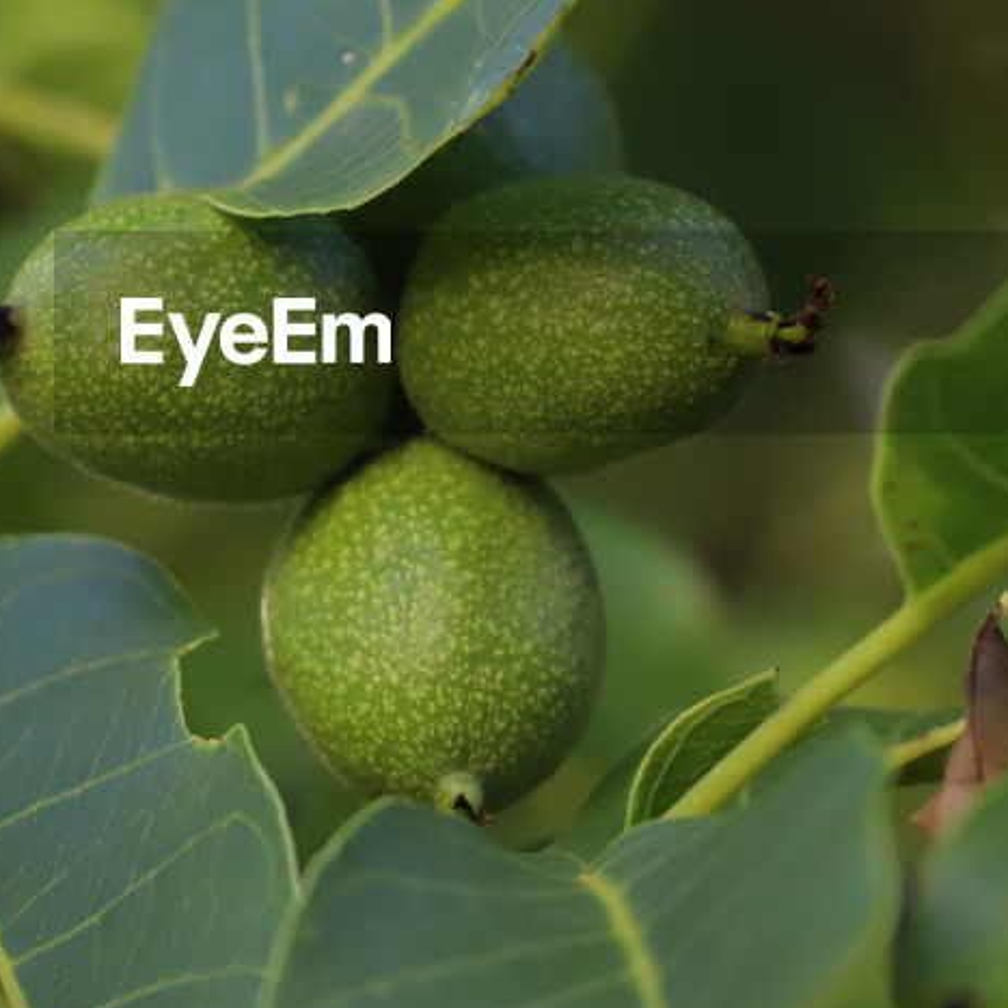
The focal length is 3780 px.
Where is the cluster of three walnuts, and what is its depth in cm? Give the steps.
Location: (434, 447)
Edges: (44, 441), (806, 348)
Span in pixels = sqrt((806 - 44)**2 + (441 - 348)**2) = 768 px
True span ~ 7.0 cm
Distance = focal length * true span / span in pixels = 3780 * 7.0 / 768 = 34.5 cm
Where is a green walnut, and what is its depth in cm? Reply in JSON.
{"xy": [191, 346], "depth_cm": 33.9}
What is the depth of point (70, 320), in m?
0.341
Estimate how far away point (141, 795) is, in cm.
32.7
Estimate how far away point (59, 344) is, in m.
0.342
